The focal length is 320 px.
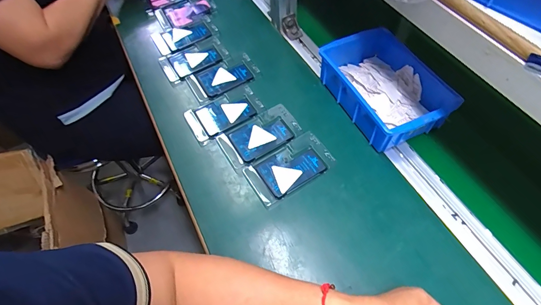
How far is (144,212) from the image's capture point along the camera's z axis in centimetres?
120.9

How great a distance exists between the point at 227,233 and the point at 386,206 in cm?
22.5

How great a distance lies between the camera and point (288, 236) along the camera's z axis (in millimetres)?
434

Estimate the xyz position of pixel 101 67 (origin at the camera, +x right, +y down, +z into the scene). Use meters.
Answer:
(-0.428, -0.216, 0.811)

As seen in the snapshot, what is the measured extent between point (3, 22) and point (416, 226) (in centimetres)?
72.4

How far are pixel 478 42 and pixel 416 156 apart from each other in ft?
0.696

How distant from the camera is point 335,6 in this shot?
2.528ft

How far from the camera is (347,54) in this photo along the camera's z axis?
1.824 feet

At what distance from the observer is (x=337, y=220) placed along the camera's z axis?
44.2cm

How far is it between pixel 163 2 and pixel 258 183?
0.525 m

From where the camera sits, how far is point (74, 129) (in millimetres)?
776

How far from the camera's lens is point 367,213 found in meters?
0.446

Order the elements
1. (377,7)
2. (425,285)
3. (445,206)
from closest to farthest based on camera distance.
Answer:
(425,285), (445,206), (377,7)

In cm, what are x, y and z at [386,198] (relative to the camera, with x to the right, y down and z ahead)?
(16.6, 6.5, 45.9)

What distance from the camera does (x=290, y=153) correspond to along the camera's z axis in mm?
500

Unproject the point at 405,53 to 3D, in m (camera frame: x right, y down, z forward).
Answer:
(0.221, -0.163, 0.528)

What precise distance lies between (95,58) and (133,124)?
0.653 ft

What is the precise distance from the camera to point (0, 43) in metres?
0.573

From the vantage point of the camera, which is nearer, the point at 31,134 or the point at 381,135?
the point at 381,135

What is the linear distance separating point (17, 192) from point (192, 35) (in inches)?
24.21

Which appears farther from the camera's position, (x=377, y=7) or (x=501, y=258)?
(x=377, y=7)

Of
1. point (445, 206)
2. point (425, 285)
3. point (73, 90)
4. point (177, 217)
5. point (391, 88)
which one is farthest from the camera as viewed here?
point (177, 217)

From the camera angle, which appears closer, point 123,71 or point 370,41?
point 370,41
